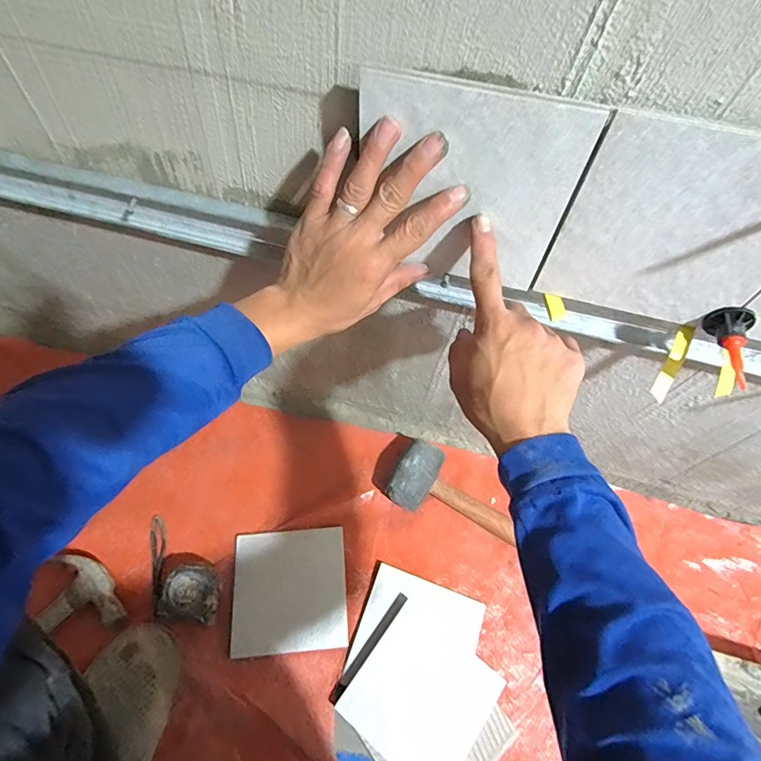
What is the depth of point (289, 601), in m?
0.601
